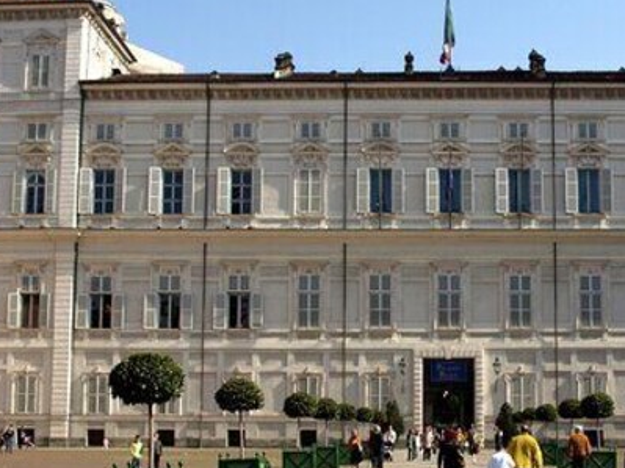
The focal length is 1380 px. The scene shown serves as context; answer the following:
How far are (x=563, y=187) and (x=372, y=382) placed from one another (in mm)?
12692

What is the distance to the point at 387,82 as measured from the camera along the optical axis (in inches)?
2548

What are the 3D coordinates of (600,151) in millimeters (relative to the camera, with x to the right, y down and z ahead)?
(13508, -3882, 63788)

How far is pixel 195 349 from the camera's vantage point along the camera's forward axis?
64.2 m

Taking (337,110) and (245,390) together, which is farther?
(337,110)

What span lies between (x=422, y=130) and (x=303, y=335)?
436 inches

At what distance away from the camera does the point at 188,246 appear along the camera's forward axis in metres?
64.9

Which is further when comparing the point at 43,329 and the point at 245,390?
the point at 43,329

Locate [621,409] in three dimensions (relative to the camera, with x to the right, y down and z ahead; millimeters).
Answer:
(14031, 8012, 62171)

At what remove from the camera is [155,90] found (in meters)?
65.7

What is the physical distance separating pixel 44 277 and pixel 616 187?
88.3ft

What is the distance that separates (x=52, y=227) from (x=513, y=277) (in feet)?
70.2

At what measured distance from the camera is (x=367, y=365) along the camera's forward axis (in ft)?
209

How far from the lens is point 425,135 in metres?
64.7

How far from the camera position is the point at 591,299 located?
207 ft

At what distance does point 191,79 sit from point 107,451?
1763 centimetres

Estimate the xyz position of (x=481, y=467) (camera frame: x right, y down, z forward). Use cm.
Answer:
(599, 826, 4883)

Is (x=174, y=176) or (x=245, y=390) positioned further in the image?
(x=174, y=176)

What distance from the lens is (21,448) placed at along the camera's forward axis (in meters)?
63.3

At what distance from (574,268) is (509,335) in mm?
4320

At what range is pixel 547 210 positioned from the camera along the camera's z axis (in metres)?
63.7
